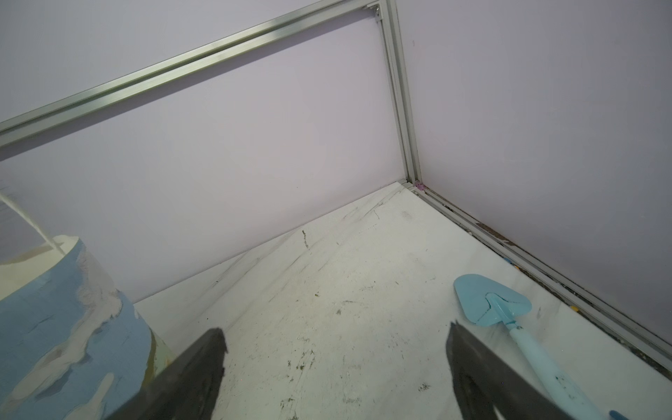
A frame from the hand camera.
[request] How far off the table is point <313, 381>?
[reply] It's 0.0 centimetres up.
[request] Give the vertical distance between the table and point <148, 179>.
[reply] Its height is 22.8 centimetres.
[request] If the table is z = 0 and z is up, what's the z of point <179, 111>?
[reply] Its height is 31.8 centimetres.
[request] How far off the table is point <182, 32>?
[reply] It's 42.4 centimetres up.
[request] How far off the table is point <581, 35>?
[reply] Its height is 25.1 centimetres.
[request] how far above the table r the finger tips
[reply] The drop is 22.1 centimetres.
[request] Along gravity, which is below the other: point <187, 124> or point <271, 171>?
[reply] It's point <271, 171>.
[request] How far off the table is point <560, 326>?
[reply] It's 0.0 centimetres up.
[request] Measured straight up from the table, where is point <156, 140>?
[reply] It's 28.8 centimetres up.
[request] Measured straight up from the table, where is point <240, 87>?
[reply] Its height is 31.8 centimetres.
